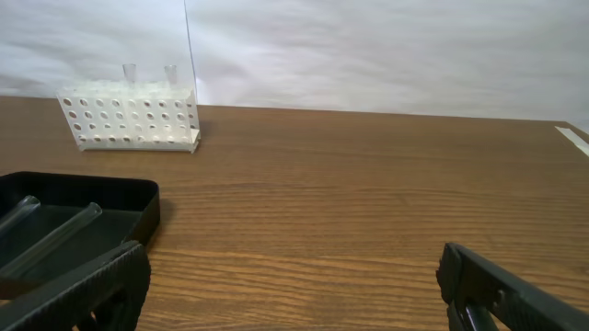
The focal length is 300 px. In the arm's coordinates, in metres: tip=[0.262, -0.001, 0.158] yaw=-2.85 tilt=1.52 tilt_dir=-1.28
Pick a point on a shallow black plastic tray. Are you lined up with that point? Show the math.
Shallow black plastic tray: at (125, 197)
Where the gripper would land if it went straight down: below the picture
Error right in the picture: about -0.188 m
Error up in the picture: about 0.203 m
Picture right, in the arm's axes = (cos(yaw), sin(yaw)) = (cos(-2.85), sin(-2.85)) = (-0.958, -0.287)
Picture up, in the arm's axes = (-sin(yaw), cos(yaw)) = (0.287, -0.958)
Move = error right * picture right + error up * picture up = -0.188 * (-0.958, -0.287) + 0.203 * (0.287, -0.958) = (0.238, -0.141) m
Goal = tip + move = (0.262, -0.001) + (0.238, -0.141) = (0.500, -0.142) m
Distance to move = sqrt(0.238^2 + (-0.141)^2) = 0.277 m
Lined up (within 0.02 m)? 0.277 >= 0.02, so no
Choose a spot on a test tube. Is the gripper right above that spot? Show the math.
Test tube: at (19, 266)
Where the gripper would land if it went straight down: below the picture
Error right in the picture: about -0.256 m
Error up in the picture: about 0.123 m
Picture right, in the arm's axes = (cos(yaw), sin(yaw)) = (cos(-2.85), sin(-2.85)) = (-0.958, -0.287)
Picture up, in the arm's axes = (-sin(yaw), cos(yaw)) = (0.287, -0.958)
Move = error right * picture right + error up * picture up = -0.256 * (-0.958, -0.287) + 0.123 * (0.287, -0.958) = (0.281, -0.044) m
Goal = tip + move = (0.262, -0.001) + (0.281, -0.044) = (0.543, -0.045) m
Distance to move = sqrt(0.281^2 + (-0.044)^2) = 0.284 m
Lined up (within 0.02 m)? 0.284 >= 0.02, so no
